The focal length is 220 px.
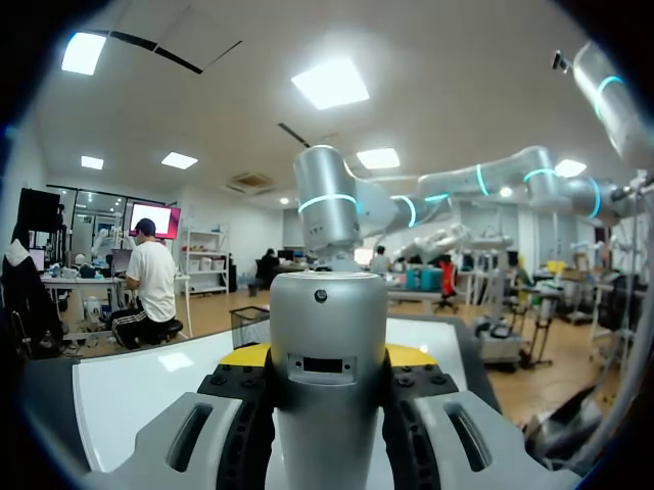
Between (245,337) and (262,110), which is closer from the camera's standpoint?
(245,337)

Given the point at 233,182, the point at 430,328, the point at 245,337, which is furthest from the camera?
the point at 233,182

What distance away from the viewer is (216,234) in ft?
15.273

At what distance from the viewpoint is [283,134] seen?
2.586 meters

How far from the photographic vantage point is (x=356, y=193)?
0.383 meters

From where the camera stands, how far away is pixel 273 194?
5.141 meters

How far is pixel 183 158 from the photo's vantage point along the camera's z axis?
284.3 centimetres

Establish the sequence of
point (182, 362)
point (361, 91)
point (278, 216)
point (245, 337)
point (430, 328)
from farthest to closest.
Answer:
point (278, 216), point (361, 91), point (430, 328), point (245, 337), point (182, 362)

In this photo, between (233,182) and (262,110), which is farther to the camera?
(233,182)

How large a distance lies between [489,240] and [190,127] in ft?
12.110

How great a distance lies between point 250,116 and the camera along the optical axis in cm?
210.4

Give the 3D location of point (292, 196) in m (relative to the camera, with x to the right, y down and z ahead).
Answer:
(-1.002, -1.427, 5.306)

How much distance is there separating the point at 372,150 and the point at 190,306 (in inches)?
160.39

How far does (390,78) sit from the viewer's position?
149.0 cm

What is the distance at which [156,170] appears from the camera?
3.060 m

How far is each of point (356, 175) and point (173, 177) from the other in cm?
391.7

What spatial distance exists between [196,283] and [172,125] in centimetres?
348.1

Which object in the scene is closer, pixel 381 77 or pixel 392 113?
pixel 381 77

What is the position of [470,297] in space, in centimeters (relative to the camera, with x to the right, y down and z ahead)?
(313.4, 102.0, 412.2)

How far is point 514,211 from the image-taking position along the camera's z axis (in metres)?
3.684

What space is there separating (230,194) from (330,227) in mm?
5651

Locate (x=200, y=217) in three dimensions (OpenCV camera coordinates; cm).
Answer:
(-312.7, -82.8, 443.0)

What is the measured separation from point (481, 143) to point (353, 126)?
1878 millimetres
